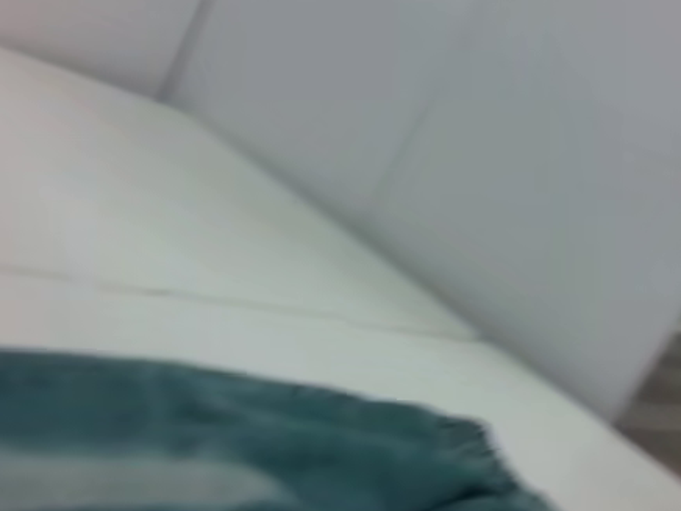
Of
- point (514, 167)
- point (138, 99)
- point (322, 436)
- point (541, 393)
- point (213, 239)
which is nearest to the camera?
point (322, 436)

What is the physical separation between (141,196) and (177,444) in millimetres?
436

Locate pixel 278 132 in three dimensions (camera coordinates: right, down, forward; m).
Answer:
(-0.085, -0.169, 1.303)

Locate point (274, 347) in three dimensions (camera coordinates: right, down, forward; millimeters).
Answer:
(-47, 66, 675)

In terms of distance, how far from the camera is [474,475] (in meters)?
0.56

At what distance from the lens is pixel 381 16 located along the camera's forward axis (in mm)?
1239

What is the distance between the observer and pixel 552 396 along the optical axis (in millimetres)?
959

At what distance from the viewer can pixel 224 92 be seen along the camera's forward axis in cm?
136.4

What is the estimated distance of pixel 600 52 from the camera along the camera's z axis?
107.2 cm

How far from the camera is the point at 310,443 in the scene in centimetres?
49.5

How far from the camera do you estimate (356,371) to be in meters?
0.72

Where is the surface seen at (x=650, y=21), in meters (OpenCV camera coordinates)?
(0.327, -0.248, 1.046)

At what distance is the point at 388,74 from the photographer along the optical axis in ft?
4.00

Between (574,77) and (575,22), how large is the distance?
6.3cm

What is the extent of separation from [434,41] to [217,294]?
593 millimetres

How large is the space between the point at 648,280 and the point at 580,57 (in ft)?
0.86

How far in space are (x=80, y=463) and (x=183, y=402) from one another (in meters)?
0.10

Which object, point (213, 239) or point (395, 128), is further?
point (395, 128)

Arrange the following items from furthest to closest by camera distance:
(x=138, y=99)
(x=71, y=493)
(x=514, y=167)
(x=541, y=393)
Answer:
1. (x=138, y=99)
2. (x=514, y=167)
3. (x=541, y=393)
4. (x=71, y=493)

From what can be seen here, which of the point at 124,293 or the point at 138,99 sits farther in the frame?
the point at 138,99

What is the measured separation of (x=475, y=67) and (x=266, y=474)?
788 mm

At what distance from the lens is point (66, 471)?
389 millimetres
